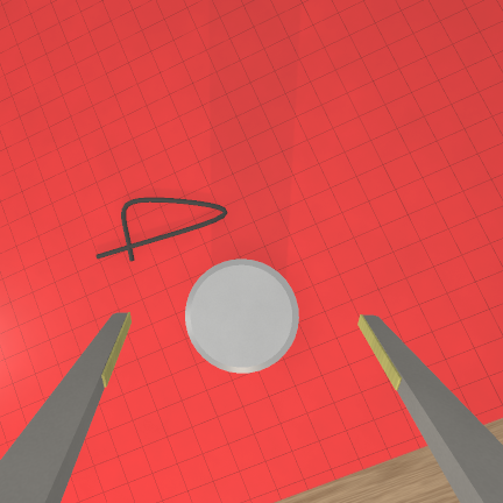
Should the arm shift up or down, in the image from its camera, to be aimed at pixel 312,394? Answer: down
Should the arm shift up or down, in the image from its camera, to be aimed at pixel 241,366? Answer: down
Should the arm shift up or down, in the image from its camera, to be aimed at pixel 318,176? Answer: up
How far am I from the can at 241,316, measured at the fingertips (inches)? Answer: ~2.2 inches
